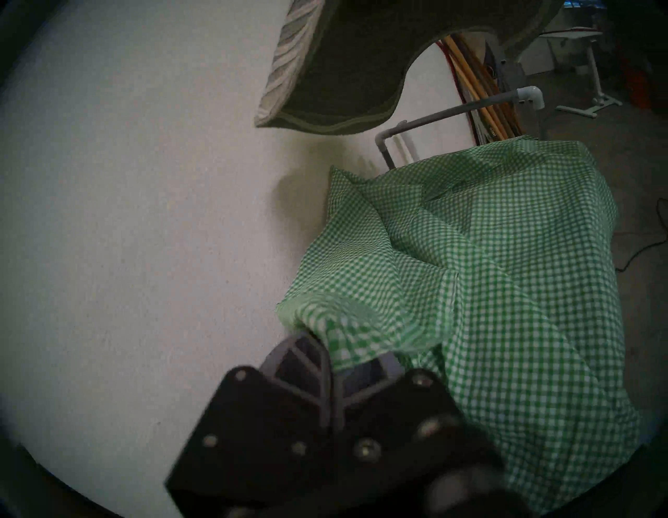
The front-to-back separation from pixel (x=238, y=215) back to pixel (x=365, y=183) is 10.7 cm.
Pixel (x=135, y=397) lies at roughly 19.4 cm from the camera.
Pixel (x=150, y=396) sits 20.4 cm from the camera.
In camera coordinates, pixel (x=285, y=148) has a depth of 34.2 cm.
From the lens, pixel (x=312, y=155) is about 37.9 cm away.
